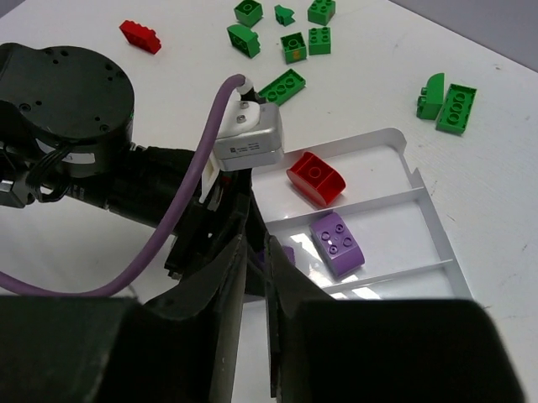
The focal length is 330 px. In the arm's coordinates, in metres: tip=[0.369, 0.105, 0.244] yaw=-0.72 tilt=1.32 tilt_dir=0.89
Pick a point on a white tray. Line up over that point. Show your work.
White tray: at (385, 207)
Where the gripper would land: (292, 308)
Offset right in the image: about 0.111 m
Offset up in the image: about 0.109 m
Image right, in the arm's axes = (cos(yaw), sin(yaw)) = (cos(-0.72), sin(-0.72)) = (0.752, -0.659)
Image up, in the arm's axes = (-sin(yaw), cos(yaw)) = (0.659, 0.752)
Move = offset right * image right + offset up * image up = 0.111 * (0.752, -0.659) + 0.109 * (0.659, 0.752) = (0.155, 0.009) m
Target = tip + move = (0.369, 0.105) + (0.155, 0.009) = (0.524, 0.114) m
Length of the move = sqrt(0.155^2 + 0.009^2) = 0.155 m
Lined up already (within 0.02 m)? 0.155 >= 0.02, so no
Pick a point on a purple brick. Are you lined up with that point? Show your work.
Purple brick: at (337, 245)
Where the gripper would land: (292, 308)
Offset right in the image: about 0.050 m
Offset up in the image: about 0.054 m
Image right, in the arm's axes = (cos(yaw), sin(yaw)) = (cos(-0.72), sin(-0.72)) = (0.752, -0.659)
Image up, in the arm's axes = (-sin(yaw), cos(yaw)) = (0.659, 0.752)
Move = offset right * image right + offset up * image up = 0.050 * (0.752, -0.659) + 0.054 * (0.659, 0.752) = (0.073, 0.008) m
Target = tip + move = (0.369, 0.105) + (0.073, 0.008) = (0.442, 0.113) m
Length of the move = sqrt(0.073^2 + 0.008^2) = 0.073 m
Lined up (within 0.02 m)? 0.073 >= 0.02, so no
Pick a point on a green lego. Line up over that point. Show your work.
Green lego: at (290, 83)
Where the gripper would land: (292, 308)
Offset right in the image: about 0.006 m
Offset up in the image: about 0.297 m
Image right, in the arm's axes = (cos(yaw), sin(yaw)) = (cos(-0.72), sin(-0.72)) = (0.752, -0.659)
Image up, in the arm's axes = (-sin(yaw), cos(yaw)) = (0.659, 0.752)
Move = offset right * image right + offset up * image up = 0.006 * (0.752, -0.659) + 0.297 * (0.659, 0.752) = (0.200, 0.219) m
Target = tip + move = (0.369, 0.105) + (0.200, 0.219) = (0.569, 0.324) m
Length of the move = sqrt(0.200^2 + 0.219^2) = 0.297 m
Lined up already (within 0.02 m)? 0.297 >= 0.02, so no
